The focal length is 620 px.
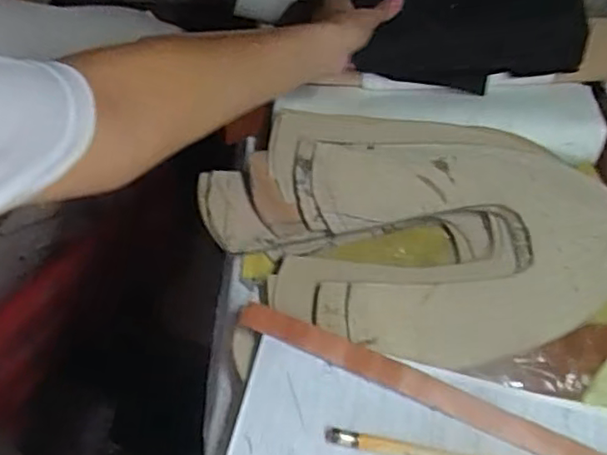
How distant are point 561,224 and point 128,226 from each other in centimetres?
78.4

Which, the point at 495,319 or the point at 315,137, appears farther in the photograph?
the point at 315,137

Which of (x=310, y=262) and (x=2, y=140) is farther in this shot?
(x=310, y=262)

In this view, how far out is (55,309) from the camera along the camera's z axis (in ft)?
3.622

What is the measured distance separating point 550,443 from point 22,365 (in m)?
0.874

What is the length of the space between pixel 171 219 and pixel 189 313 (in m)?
0.198

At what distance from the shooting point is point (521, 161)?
572 millimetres

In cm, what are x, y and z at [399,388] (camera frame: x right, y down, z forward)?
(6.7, 11.1, 43.5)

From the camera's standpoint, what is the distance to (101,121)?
0.330m

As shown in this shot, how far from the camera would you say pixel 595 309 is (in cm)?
51.3

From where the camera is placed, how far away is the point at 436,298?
1.626ft

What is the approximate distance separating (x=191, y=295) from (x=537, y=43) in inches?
31.59

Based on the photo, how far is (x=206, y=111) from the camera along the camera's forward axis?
15.10 inches

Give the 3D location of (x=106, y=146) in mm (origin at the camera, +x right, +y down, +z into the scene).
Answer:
(-103, -43, 335)

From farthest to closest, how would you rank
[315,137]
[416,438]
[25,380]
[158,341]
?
[158,341]
[25,380]
[315,137]
[416,438]

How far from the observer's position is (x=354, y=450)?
1.348ft

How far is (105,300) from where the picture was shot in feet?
3.852

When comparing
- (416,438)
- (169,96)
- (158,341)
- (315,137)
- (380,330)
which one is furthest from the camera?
(158,341)

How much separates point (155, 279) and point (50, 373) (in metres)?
0.234

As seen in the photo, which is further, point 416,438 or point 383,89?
point 383,89

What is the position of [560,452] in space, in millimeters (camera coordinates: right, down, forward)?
(179, 156, 429)

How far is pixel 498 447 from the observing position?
42.4cm

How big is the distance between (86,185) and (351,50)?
27.9 centimetres
